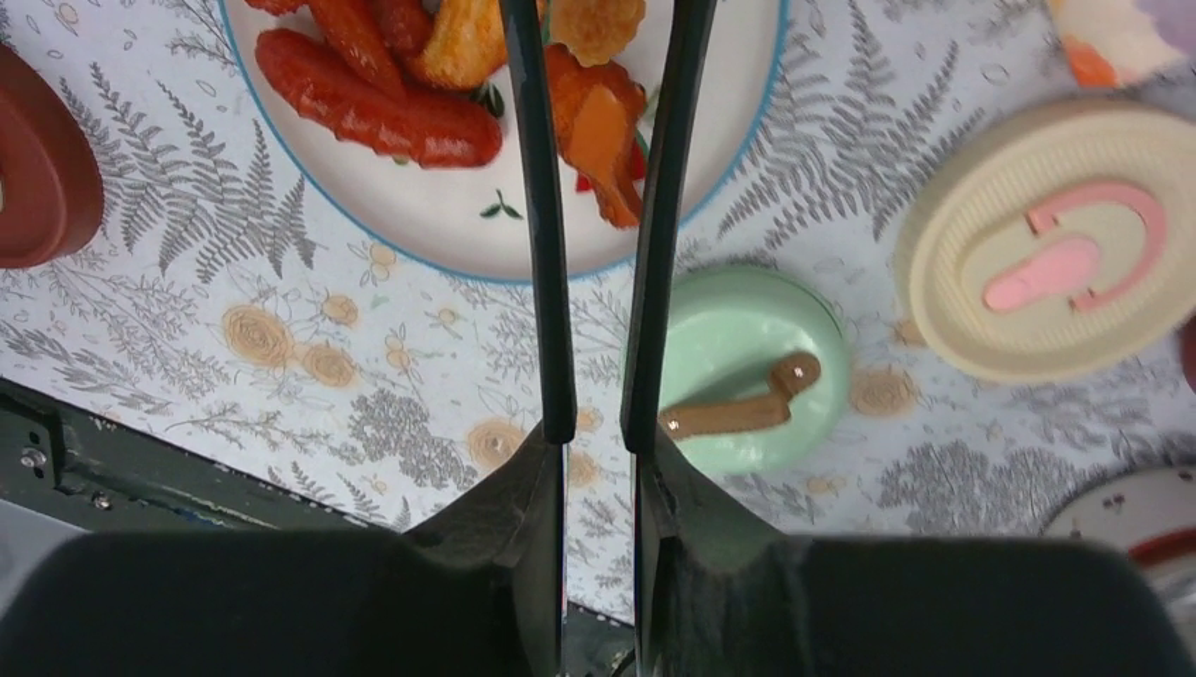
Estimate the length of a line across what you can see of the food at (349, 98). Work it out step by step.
Actual span ≈ 9.2 cm
Endpoints: (256, 61), (493, 156)
Apparent span = √((493 − 256)² + (156 − 61)²) = 255 px
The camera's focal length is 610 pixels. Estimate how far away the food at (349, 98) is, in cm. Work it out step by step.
Distance from the camera = focal length × actual span ÷ apparent span = 610 × 9.2 ÷ 255 = 22.0 cm
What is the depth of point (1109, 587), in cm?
3.2
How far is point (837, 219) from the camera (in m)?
0.259
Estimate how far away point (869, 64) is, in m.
0.227
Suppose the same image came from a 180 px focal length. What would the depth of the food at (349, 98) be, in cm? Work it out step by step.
Distance from the camera = focal length × actual span ÷ apparent span = 180 × 9.2 ÷ 255 = 6.5 cm
